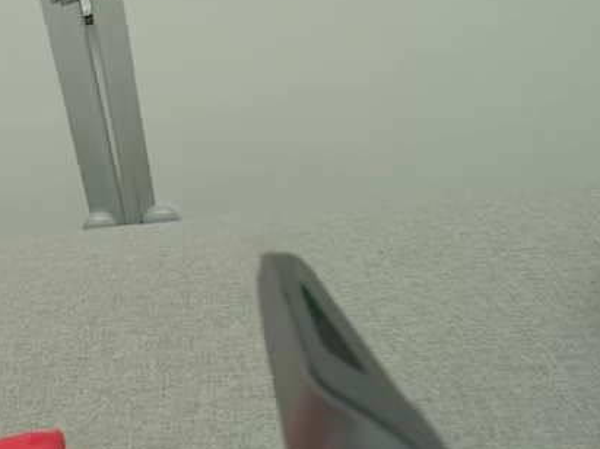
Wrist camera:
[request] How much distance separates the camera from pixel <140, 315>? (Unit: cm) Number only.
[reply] 35.6
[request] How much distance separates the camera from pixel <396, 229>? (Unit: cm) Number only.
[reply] 43.3
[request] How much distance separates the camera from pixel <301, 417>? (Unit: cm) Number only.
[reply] 9.1
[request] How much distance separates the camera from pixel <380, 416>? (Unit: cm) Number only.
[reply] 8.5
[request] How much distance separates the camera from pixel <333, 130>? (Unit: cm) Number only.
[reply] 74.6
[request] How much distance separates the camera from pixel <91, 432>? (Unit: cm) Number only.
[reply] 28.3
